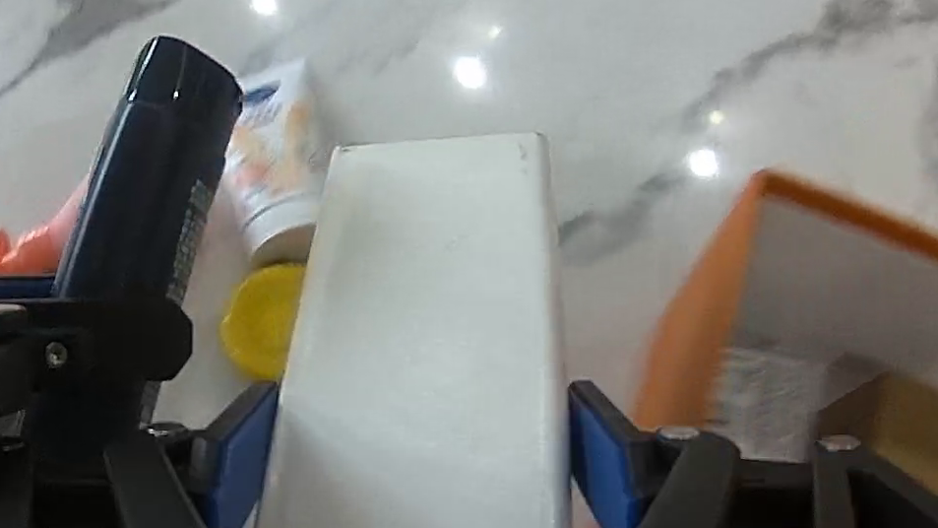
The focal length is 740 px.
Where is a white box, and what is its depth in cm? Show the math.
Location: (436, 306)
Opposite edges: (285, 377), (562, 362)
Size in pixels = √((562 − 285)² + (377 − 362)²) = 277 px
Physical size ≈ 5.0 cm
Distance from the camera = focal length × physical size / size in pixels = 740 × 5.0 / 277 = 13.4 cm
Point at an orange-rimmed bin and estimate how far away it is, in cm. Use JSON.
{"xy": [928, 248], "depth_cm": 19.9}
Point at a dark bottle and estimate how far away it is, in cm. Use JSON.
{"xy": [151, 170], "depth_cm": 16.4}
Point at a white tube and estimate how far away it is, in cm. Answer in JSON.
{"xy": [279, 170], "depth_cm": 32.2}
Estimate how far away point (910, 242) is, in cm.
20.0
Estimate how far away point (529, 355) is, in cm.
12.9
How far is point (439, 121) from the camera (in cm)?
36.5
